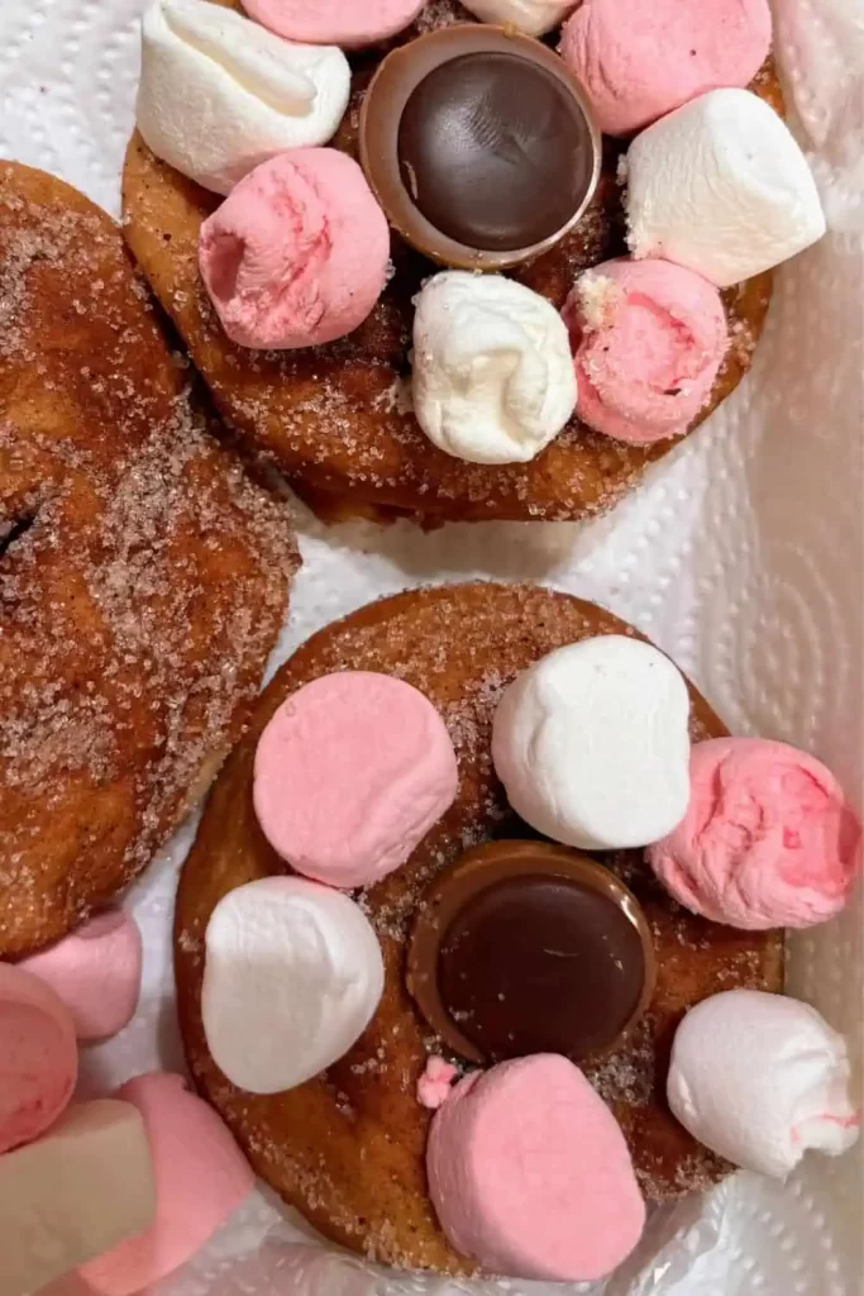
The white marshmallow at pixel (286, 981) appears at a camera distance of 22.4 cm.
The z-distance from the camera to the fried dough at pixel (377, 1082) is 23.7 cm.
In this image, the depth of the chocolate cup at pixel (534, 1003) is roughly 23.2 cm.
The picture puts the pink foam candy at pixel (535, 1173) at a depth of 22.4 cm.
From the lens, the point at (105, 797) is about 24.3 cm away.
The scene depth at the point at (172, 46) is 22.6 cm.
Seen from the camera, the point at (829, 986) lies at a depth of 24.5 cm.
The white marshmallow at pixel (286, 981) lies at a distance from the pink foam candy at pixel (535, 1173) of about 3.5 cm.
